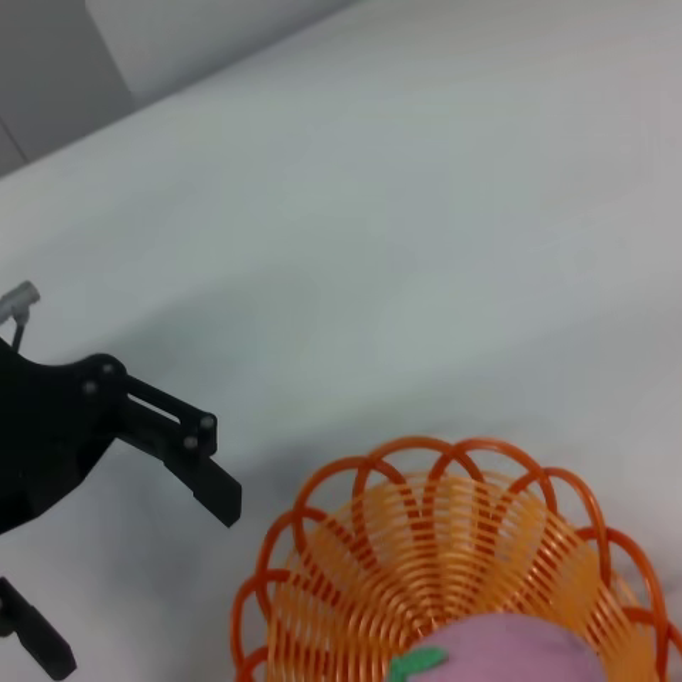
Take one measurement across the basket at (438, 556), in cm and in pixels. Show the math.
Real size ≈ 12.1 cm
Opposite edges: (257, 559), (648, 559)
Size in pixels = 648 - 257 = 391 px
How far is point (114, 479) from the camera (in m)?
0.408
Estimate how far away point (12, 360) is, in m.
0.309
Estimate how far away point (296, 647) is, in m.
0.282
